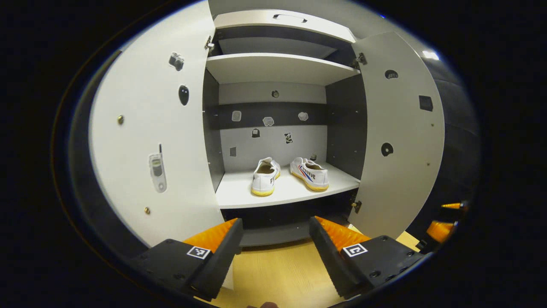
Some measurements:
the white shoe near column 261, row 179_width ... 2.5 inches
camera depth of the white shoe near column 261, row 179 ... 14.7 inches
